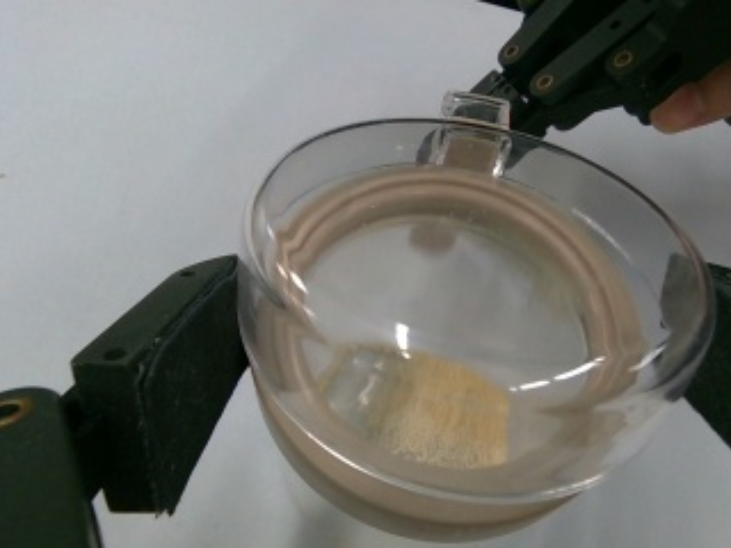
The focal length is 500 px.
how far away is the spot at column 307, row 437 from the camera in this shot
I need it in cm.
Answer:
7.5
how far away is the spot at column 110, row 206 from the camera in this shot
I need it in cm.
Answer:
22.4
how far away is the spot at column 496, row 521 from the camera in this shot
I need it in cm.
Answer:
8.5
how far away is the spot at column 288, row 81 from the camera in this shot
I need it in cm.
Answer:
28.2
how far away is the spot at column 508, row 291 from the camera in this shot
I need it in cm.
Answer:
9.5
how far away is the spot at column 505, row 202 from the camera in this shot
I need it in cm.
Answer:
9.9
